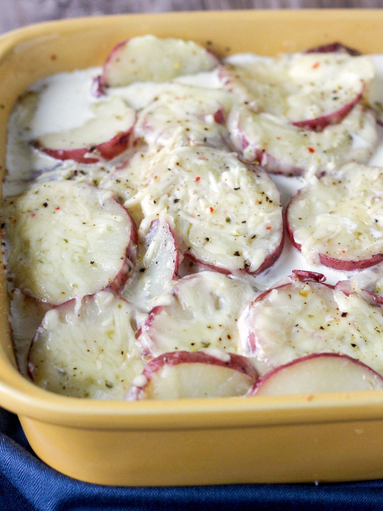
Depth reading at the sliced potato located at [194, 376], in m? 0.316 m
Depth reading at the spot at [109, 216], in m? 0.366 m
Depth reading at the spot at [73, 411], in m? 0.297 m
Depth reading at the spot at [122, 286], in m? 0.353 m
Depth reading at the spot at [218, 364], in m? 0.317 m
